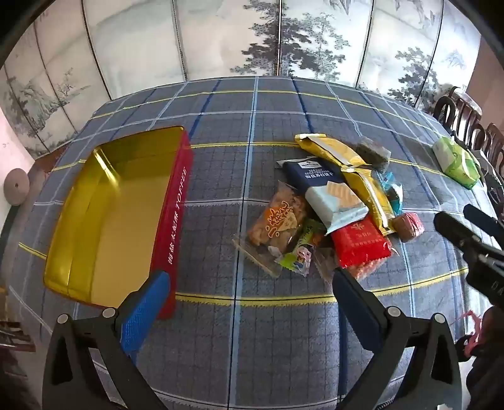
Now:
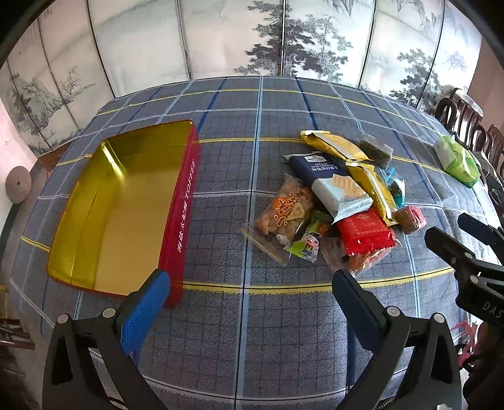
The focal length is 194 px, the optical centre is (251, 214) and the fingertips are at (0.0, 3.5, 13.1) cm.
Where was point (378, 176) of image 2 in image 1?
[375, 181]
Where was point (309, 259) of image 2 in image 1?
[300, 272]
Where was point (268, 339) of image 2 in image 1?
[259, 350]
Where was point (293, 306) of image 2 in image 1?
[284, 318]
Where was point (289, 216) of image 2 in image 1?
[281, 227]
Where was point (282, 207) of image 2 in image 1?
[274, 217]
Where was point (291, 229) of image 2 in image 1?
[283, 240]
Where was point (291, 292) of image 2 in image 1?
[283, 304]
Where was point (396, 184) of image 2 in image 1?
[393, 190]
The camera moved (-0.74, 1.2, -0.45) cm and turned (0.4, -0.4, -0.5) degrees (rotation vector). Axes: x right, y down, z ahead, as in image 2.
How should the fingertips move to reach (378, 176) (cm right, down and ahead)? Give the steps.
Same point in image 1: (375, 181)
Lens distortion: too large to triangulate
Depth ~ 22.0 cm
Right of the camera ~ 17.4 cm
Down from the camera ~ -5.2 cm
From the fingertips = (right, down, depth) - fingertips = (17.4, -5.2, 22.0) - (0.0, 3.5, 13.1) = (17.4, -8.7, 8.9) cm
Between the fingers? no
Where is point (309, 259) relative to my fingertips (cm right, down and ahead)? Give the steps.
Same point in image 1: (300, 272)
Lens distortion: too large to triangulate
Depth ~ 16.0 cm
Right of the camera ~ 5.0 cm
Down from the camera ~ 3.8 cm
From the fingertips = (right, down, depth) - fingertips = (5.0, 3.8, 16.0) - (0.0, 3.5, 13.1) = (5.0, 0.3, 2.9) cm
Between the fingers? no
